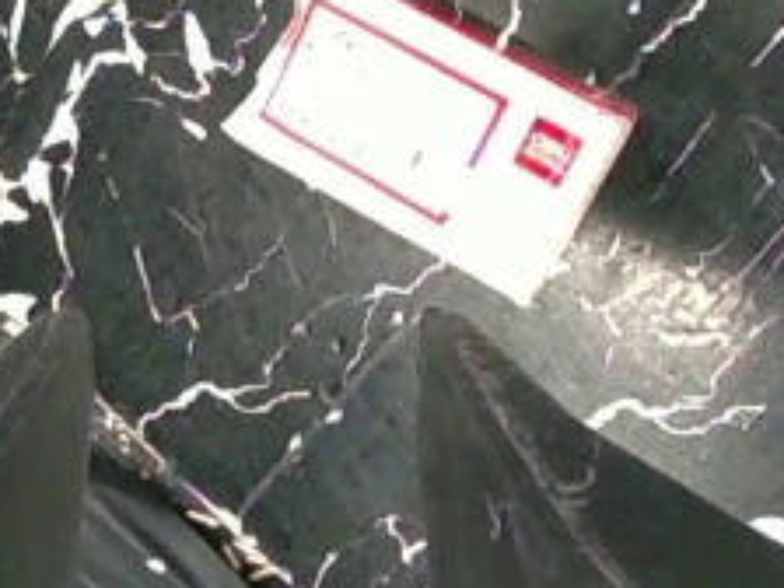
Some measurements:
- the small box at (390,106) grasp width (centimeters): 4
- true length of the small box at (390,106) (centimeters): 6
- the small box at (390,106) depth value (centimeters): 25
